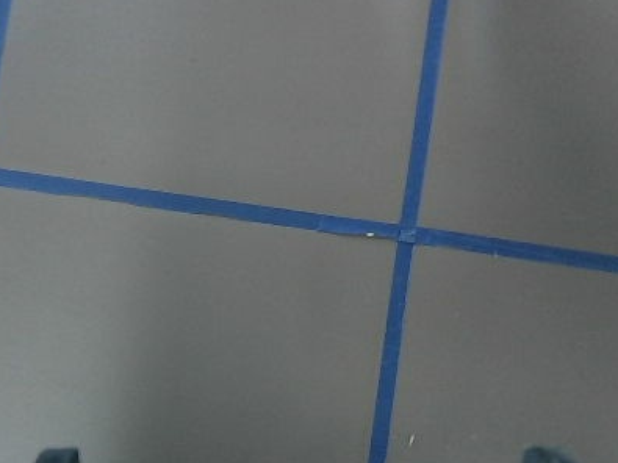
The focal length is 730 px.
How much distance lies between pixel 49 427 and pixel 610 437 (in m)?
0.310

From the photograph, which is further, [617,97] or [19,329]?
[617,97]

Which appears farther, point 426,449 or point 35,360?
point 426,449

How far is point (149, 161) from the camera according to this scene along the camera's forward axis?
15.75 inches

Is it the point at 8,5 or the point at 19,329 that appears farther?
the point at 8,5

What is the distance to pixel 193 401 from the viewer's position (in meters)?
0.385

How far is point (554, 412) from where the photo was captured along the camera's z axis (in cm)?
41.6

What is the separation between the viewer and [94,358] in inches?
14.96

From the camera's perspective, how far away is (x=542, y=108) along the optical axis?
44.1cm

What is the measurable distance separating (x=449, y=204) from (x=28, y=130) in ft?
0.779

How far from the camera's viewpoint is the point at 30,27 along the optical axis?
15.76 inches

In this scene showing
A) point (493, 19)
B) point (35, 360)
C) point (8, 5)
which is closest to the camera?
point (35, 360)

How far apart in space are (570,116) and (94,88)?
27.3cm

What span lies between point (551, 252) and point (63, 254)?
10.76 inches

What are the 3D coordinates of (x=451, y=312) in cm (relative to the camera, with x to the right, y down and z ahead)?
(7.9, 4.5, 41.5)

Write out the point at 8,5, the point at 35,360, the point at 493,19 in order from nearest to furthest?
the point at 35,360, the point at 8,5, the point at 493,19

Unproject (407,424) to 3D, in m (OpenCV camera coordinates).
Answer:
(0.054, 0.106, 0.402)

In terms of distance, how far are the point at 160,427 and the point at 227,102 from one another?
7.19 inches

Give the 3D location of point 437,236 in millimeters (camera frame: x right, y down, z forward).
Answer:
(72, 3, 420)

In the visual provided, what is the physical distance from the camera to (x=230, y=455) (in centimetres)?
38.4

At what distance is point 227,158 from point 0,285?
0.461 ft

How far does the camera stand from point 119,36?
0.407 metres

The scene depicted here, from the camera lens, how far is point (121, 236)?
0.392 m
